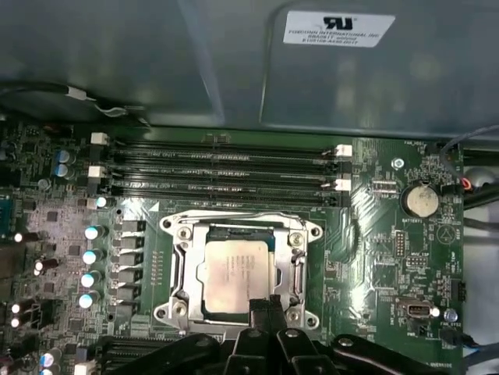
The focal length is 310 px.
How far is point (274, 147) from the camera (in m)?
0.198
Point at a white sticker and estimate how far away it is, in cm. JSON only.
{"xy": [307, 27], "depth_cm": 9.3}
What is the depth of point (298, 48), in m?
0.104
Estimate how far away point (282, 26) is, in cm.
9.2
